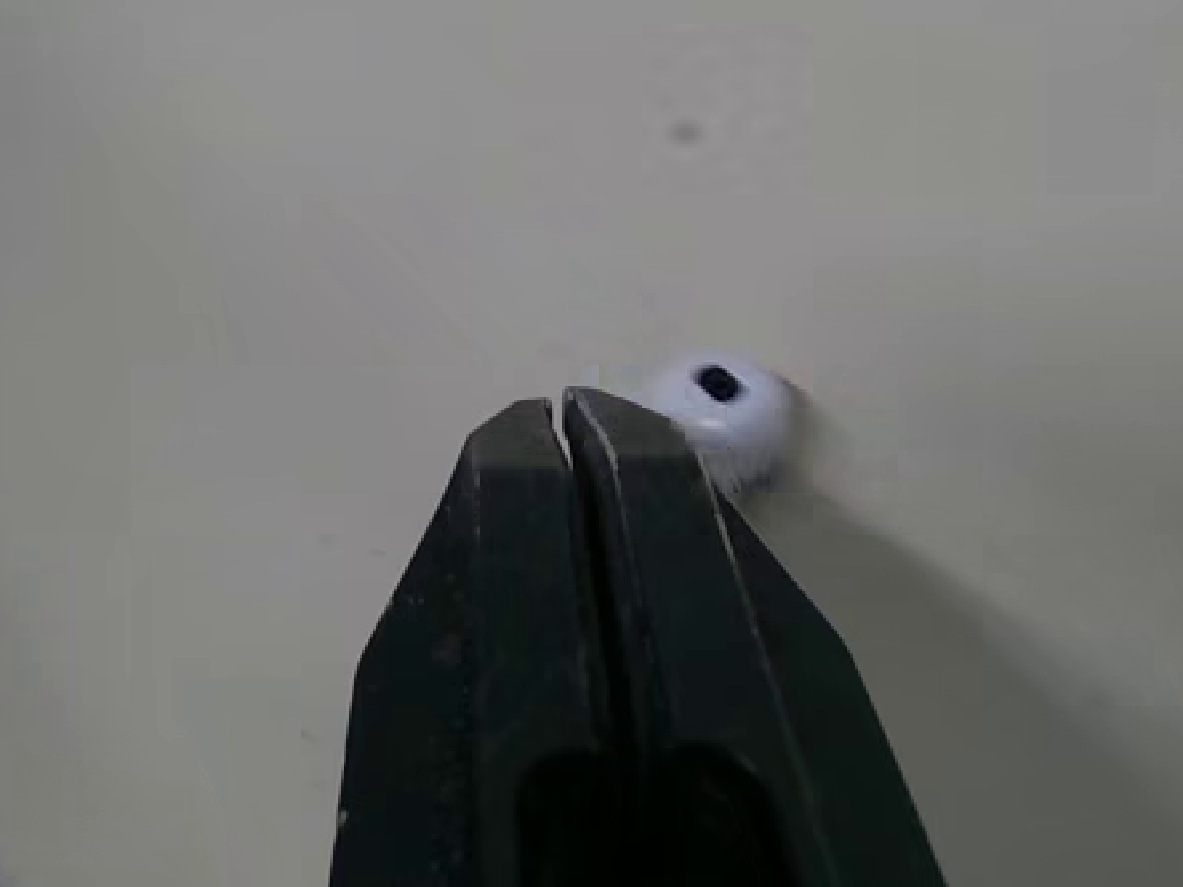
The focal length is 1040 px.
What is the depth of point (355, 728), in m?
0.062
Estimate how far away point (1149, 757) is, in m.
0.089
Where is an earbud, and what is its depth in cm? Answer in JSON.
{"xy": [720, 411], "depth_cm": 10.9}
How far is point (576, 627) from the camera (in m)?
0.064
